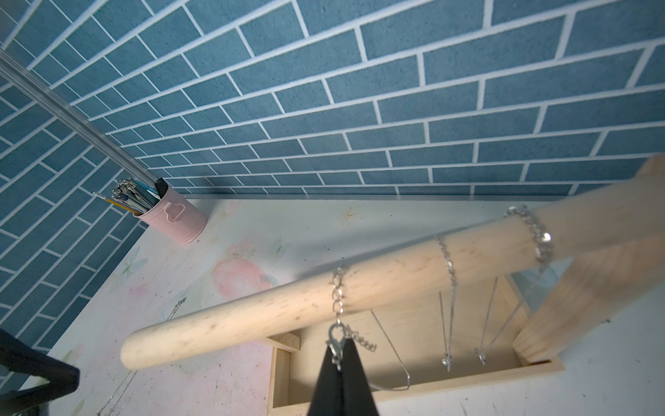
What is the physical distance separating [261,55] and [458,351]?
17.17 inches

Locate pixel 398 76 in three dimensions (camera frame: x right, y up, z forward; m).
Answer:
(0.078, 0.162, 0.292)

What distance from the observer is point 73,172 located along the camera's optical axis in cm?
61.0

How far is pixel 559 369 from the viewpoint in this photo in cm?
21.7

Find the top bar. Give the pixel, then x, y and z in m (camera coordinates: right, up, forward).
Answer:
(251, 317), at (-0.037, -0.042, 0.102)

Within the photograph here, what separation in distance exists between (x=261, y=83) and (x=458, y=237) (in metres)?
0.372

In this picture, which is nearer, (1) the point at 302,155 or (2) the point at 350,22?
(2) the point at 350,22

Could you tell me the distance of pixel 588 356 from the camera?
232 mm

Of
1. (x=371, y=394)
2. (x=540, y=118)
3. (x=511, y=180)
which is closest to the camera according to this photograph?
(x=371, y=394)

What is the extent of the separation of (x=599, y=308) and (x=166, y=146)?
770mm

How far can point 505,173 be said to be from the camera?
349 mm

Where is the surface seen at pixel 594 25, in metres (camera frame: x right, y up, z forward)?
(0.230, 0.158, 0.207)

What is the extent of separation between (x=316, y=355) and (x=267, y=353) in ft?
0.272

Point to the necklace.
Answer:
[337,294]

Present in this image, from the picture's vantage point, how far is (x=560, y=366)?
0.217 m

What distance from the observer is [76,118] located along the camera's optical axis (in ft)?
1.956

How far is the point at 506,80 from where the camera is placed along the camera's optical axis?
26.0 cm

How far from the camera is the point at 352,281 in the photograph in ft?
0.306

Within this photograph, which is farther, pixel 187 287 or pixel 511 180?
pixel 187 287
